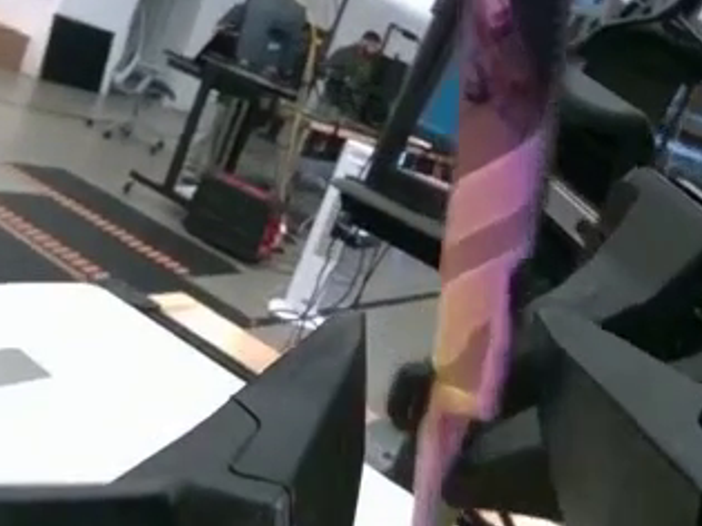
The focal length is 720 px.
Q1. Can you tell how far the point at x=92, y=12 is from the camera? Use a full sentence.
A1. The estimated depth of the point at x=92, y=12 from the camera is 5.27 m.

Q2. Can you tell how far the point at x=152, y=226 is from the camera? Use a full sentence.
A2. The estimated depth of the point at x=152, y=226 from the camera is 3.83 m.

Q3. Can you tell how far the point at x=32, y=268 is from the camera? Use a full sentence.
A3. The estimated depth of the point at x=32, y=268 from the camera is 2.78 m.

Q4. Can you tell how far the point at x=92, y=306 is from the camera? Use a full sentence.
A4. The estimated depth of the point at x=92, y=306 from the camera is 0.65 m.

Q5. Can you tell how far the point at x=573, y=484 is from the camera? Use a full sentence.
A5. The estimated depth of the point at x=573, y=484 from the camera is 0.09 m.

Q6. Can you tell how far the point at x=268, y=52 is from the camera? Use a full sentence.
A6. The estimated depth of the point at x=268, y=52 from the camera is 4.02 m.

